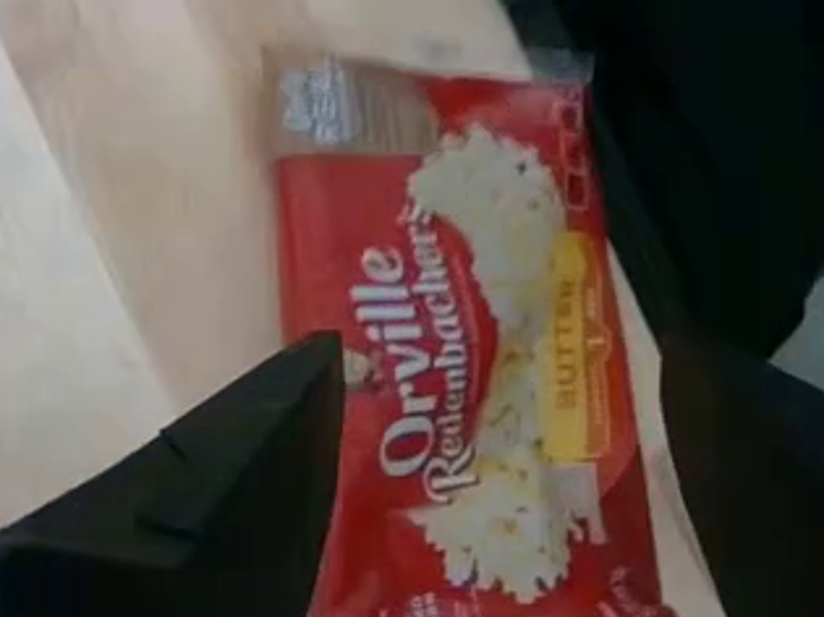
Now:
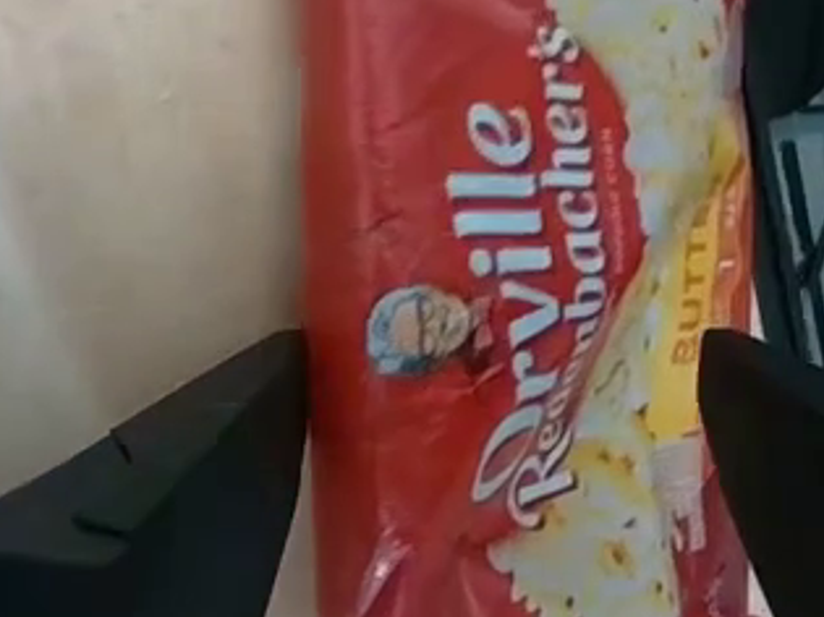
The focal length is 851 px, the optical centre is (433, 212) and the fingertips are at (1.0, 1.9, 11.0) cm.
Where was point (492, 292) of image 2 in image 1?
[382, 350]
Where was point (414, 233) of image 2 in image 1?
[333, 320]
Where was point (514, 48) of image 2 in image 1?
[388, 219]
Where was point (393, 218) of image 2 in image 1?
[322, 313]
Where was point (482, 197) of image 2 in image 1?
[373, 299]
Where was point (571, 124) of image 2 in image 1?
[430, 256]
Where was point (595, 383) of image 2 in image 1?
[486, 417]
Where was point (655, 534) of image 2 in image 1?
[542, 519]
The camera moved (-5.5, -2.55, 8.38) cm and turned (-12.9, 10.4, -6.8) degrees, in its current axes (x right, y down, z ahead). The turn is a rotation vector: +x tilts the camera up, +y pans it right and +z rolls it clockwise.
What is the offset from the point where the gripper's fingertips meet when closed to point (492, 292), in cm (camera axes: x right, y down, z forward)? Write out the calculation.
Match in image 1: (382, 350)
Lens distortion: small
Without the rotation = (382, 350) rotated by (12.9, -10.4, 6.8) degrees = (220, 142)
Disparity in x = 220 - 492 = -272 px
Pixels from centre = 220 - 433 = -213 px
Depth = (focal length * move right - pixels from centre * move ahead) / disparity = (851 * (-5.5) - (-213) * 8.38) / (-272) = (-4680.5 - (-1784.94)) / (-272) = -2895.56 / (-272) = 10.6 cm
Right of the camera = (x - centre x) * depth / focal length = (492 - 433) * 10.6 / 851 = 0.7 cm
Down from the camera = (y - centre y) * depth / focal length = (292 - 212) * 10.6 / 851 = 1.0 cm
From the fingertips = (right, down, depth) - fingertips = (0.7, 1.0, 10.6) - (1.0, 1.9, 11.0) = (-0.3, -0.9, -0.4) cm
Between the fingers? yes
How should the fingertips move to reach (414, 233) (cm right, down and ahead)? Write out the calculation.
Match in image 1: (333, 320)
Lens distortion: small
Without the rotation = (333, 320) rotated by (12.9, -10.4, 6.8) degrees = (170, 105)
Disparity in x = 170 - 414 = -244 px
Pixels from centre = 170 - 433 = -263 px
Depth = (focal length * move right - pixels from centre * move ahead) / disparity = (851 * (-5.5) - (-263) * 8.38) / (-244) = (-4680.5 - (-2203.94)) / (-244) = -2476.56 / (-244) = 10.1 cm
Right of the camera = (x - centre x) * depth / focal length = (414 - 433) * 10.1 / 851 = -0.2 cm
Down from the camera = (y - centre y) * depth / focal length = (233 - 212) * 10.1 / 851 = 0.2 cm
From the fingertips = (right, down, depth) - fingertips = (-0.2, 0.2, 10.1) - (1.0, 1.9, 11.0) = (-1.2, -1.7, -0.9) cm
Between the fingers? no
